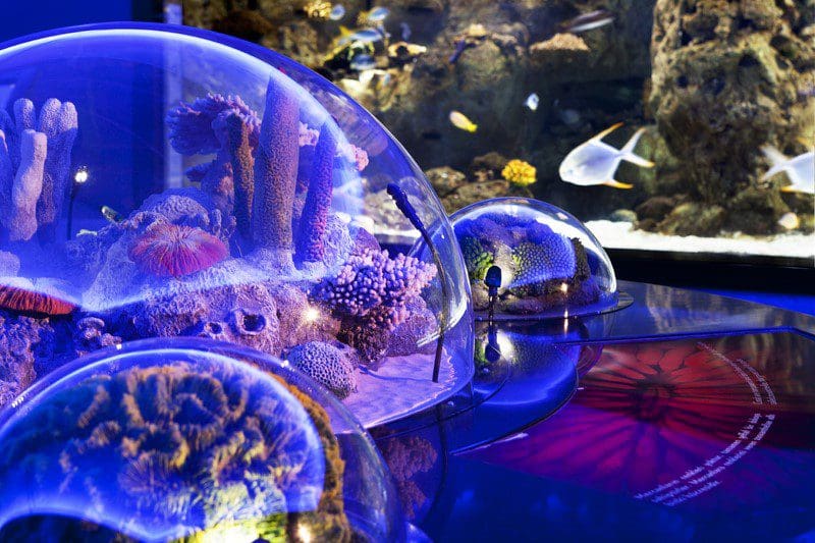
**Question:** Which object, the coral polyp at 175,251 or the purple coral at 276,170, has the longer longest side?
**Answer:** the purple coral

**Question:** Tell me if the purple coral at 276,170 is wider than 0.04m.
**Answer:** yes

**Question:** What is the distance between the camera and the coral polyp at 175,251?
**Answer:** 1.7m

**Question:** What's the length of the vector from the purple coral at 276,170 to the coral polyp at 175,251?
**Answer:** 0.2m

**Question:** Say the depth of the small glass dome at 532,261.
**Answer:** 2.8m

